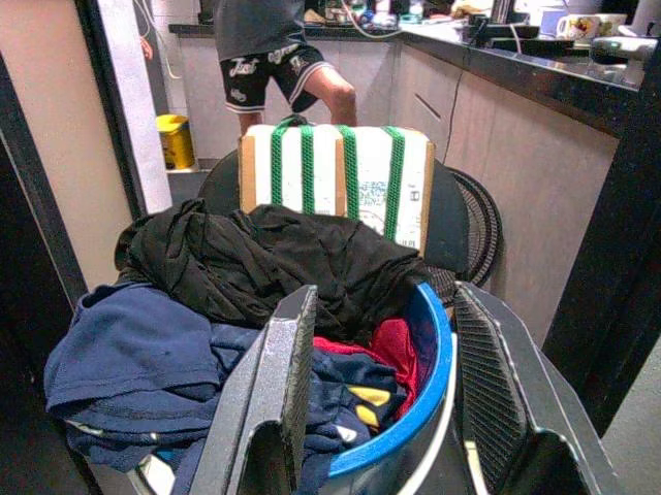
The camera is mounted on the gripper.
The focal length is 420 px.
**camera-to-spot at (x=12, y=113) minus camera-to-spot at (x=508, y=360)? Roughly is fine.**
72 cm

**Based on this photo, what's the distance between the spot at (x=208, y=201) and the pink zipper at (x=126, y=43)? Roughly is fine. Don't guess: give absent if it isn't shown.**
absent

**At which pixel can you see a black garment, and how far away, in centimeters? Don't guess: give absent if it isn't shown.**
(x=278, y=267), 45 cm

